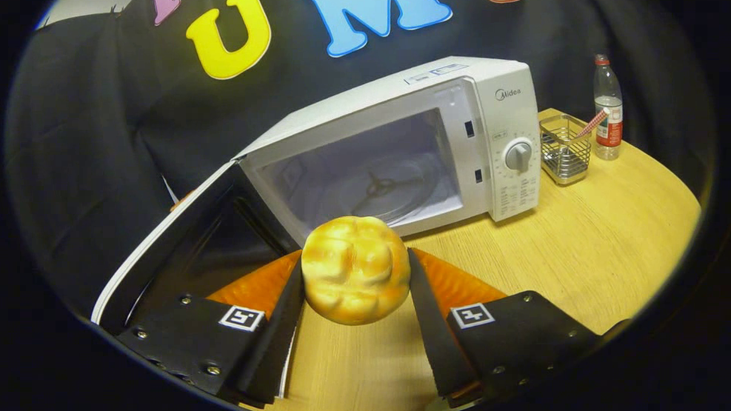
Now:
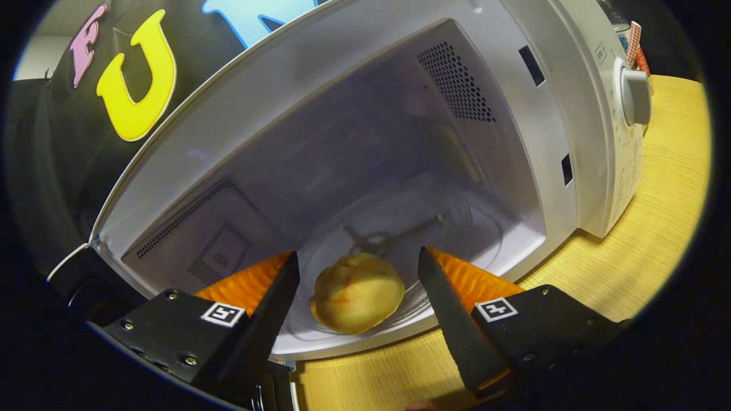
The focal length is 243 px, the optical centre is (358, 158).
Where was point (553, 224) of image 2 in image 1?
[468, 201]
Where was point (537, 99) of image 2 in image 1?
[466, 144]
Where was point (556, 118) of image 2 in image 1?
[474, 153]
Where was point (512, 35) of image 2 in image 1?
[465, 116]
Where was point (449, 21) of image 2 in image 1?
[437, 108]
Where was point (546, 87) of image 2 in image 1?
[473, 139]
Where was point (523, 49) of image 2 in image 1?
[468, 122]
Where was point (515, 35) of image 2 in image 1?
[466, 116]
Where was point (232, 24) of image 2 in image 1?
[321, 10]
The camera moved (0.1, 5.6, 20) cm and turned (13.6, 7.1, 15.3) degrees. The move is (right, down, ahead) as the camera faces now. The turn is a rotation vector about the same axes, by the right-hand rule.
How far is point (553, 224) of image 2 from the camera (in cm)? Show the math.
In image 1: (468, 201)
Lens distortion: too large to triangulate
Depth ≈ 13.6 cm
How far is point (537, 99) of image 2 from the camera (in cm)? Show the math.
In image 1: (466, 144)
Lens distortion: too large to triangulate
Depth ≈ 10.7 cm
